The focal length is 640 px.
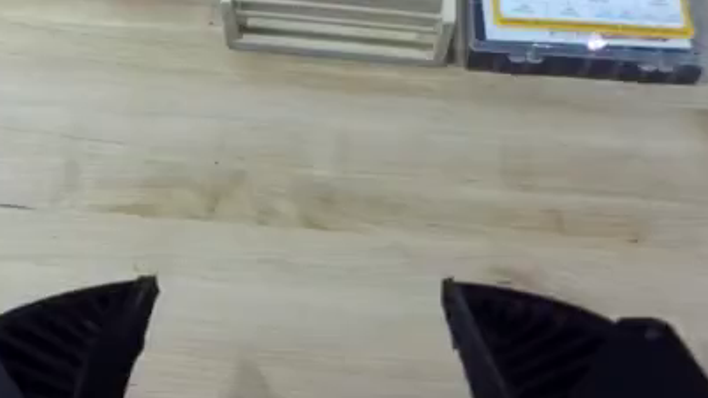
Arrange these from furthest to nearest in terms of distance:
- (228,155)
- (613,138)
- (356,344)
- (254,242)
(613,138)
(228,155)
(254,242)
(356,344)

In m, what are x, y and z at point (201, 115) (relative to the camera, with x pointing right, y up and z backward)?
(-0.122, 0.067, -0.510)

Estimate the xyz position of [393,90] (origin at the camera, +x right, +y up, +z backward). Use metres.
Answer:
(0.031, 0.088, -0.539)

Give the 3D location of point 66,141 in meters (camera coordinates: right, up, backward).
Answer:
(-0.225, 0.045, -0.488)

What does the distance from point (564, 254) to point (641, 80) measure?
0.18 m

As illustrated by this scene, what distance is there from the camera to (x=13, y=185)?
0.46m

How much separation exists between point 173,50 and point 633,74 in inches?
14.95

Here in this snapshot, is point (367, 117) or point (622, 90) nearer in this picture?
point (367, 117)

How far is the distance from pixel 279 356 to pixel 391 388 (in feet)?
0.25

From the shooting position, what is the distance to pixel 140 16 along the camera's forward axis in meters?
0.56

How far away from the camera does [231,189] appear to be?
479mm

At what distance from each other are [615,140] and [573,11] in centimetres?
11.0

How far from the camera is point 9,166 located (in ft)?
1.55

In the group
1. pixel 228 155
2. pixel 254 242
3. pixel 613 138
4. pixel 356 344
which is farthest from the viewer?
pixel 613 138

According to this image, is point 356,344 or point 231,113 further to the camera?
point 231,113

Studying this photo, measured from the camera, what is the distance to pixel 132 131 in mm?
498

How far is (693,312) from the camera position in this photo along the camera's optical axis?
46.2cm

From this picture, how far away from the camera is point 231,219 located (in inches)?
18.34

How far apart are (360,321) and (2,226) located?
0.876ft

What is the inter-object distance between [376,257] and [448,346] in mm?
78

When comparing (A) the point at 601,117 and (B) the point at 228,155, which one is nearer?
(B) the point at 228,155

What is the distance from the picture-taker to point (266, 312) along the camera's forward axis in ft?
1.42

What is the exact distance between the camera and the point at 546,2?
548mm
